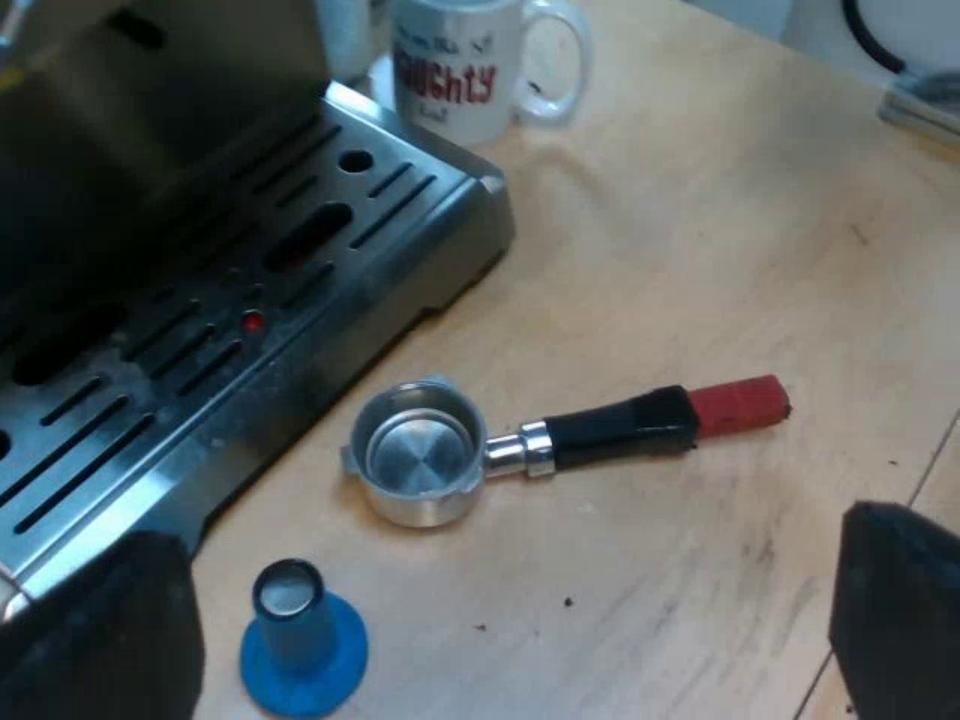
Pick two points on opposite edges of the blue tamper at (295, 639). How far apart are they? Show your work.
Physical size ≈ 4.9 cm
Opposite edges: (246, 628), (366, 655)
Size in the image = √((366 - 246)² + (655 - 628)²) = 123 px
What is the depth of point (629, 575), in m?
0.404
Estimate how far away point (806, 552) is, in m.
0.416
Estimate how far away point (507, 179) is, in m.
0.561
